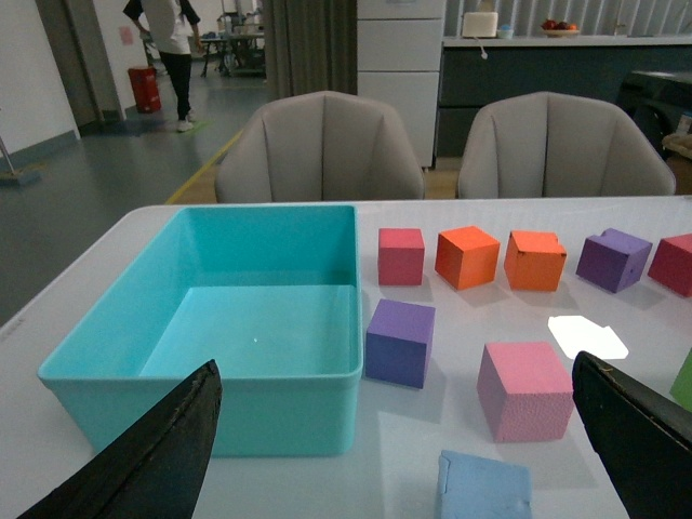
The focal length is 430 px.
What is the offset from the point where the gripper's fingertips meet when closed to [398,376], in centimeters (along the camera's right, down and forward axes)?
(4.3, 8.8, 32.2)

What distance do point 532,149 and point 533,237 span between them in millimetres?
548

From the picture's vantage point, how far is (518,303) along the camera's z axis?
1.811 feet

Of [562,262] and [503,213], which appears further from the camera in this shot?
[503,213]

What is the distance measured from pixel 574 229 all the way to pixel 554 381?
1.571 ft

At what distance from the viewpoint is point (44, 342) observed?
49.8cm

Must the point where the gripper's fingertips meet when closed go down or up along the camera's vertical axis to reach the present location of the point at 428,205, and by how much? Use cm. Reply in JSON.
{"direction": "up", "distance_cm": 13.7}

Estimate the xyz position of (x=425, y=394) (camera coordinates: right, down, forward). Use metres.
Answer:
(0.078, 0.126, 0.422)

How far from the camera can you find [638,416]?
80 millimetres

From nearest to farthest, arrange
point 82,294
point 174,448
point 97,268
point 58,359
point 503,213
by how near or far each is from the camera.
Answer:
point 174,448
point 58,359
point 82,294
point 97,268
point 503,213

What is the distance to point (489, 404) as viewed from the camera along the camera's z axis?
381mm

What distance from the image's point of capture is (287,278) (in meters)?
0.604

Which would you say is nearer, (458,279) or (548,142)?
(458,279)

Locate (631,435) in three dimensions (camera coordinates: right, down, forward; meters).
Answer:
(0.055, 0.032, 0.082)

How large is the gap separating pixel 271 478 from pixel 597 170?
3.320ft

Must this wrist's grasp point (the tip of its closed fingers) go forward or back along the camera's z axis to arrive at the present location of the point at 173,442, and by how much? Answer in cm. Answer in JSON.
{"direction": "back", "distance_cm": 2.5}

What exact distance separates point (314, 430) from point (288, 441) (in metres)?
0.026

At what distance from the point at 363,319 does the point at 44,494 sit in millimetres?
340

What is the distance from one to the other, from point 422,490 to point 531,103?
979 mm

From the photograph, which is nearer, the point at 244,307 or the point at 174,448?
the point at 174,448

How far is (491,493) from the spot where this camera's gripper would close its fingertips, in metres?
0.221

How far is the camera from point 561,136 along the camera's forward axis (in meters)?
1.023

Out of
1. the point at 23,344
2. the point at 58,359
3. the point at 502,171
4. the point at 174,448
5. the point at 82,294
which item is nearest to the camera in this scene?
the point at 174,448

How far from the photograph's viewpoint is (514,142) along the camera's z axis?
1011 mm

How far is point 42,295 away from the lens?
1.911ft

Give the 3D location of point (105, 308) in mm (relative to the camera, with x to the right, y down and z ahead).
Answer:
(-216, 39, 386)

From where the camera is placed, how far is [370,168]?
1021 millimetres
